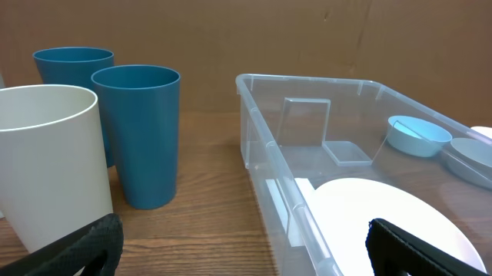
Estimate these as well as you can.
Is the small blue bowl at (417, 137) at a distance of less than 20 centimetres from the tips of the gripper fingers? No.
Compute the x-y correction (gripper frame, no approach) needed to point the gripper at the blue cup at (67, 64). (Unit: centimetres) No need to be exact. 21 centimetres left, then 2 centimetres up.
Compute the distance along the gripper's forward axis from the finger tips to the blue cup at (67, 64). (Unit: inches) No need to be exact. Approx. 9 inches.
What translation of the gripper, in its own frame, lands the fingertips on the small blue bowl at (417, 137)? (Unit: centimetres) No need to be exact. 25 centimetres right, then 9 centimetres down, then 26 centimetres forward.
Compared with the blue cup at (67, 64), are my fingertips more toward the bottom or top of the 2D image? Bottom.
